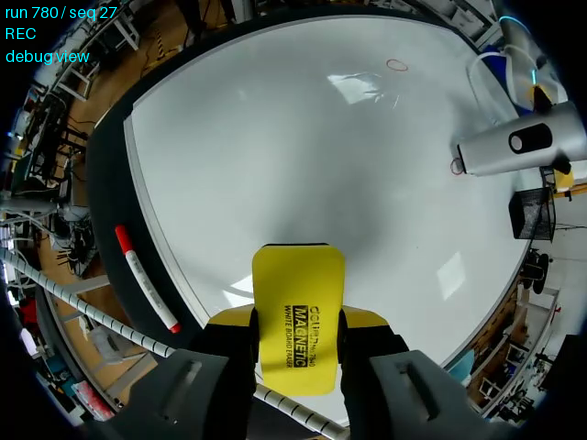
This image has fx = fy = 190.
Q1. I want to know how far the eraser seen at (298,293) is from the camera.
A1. Around 9.0 cm

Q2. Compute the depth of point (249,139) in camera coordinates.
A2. Around 17.2 cm

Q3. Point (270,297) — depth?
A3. Around 9.0 cm

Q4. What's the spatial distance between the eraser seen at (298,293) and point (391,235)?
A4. Around 12.5 cm

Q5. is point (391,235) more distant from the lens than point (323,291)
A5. Yes

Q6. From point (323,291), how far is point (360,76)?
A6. Around 24.1 cm

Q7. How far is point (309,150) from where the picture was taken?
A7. Around 17.3 cm

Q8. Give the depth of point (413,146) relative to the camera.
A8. Around 17.7 cm

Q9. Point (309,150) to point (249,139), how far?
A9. Around 5.9 cm

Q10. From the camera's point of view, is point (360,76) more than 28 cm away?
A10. No

